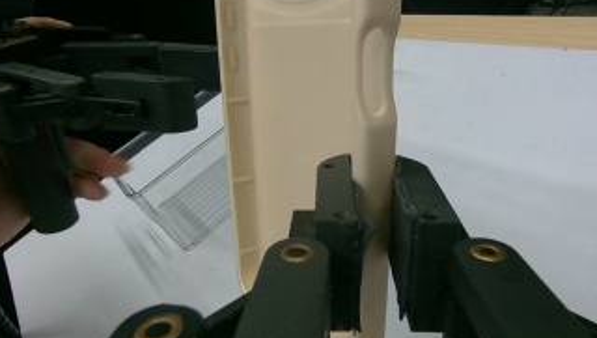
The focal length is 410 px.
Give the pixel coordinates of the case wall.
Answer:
(314, 83)

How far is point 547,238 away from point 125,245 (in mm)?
364

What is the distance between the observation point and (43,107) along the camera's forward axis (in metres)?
0.17

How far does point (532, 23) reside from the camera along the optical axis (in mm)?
439

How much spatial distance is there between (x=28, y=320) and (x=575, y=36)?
23.25 inches

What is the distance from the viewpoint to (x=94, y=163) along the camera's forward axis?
9.75 inches

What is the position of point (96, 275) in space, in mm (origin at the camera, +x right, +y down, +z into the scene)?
(-186, 98, 393)

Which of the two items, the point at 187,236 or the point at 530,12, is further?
the point at 530,12

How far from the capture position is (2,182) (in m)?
0.24

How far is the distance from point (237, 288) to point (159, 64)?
0.556 ft

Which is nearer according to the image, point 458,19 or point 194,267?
point 194,267

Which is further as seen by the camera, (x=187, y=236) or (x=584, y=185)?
(x=187, y=236)

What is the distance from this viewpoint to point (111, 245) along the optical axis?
16.57 inches

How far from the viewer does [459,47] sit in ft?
1.40

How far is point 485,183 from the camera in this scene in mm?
276

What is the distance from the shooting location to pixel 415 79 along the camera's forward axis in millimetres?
415

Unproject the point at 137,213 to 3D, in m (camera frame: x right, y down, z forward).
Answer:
(-0.169, 0.047, 0.444)
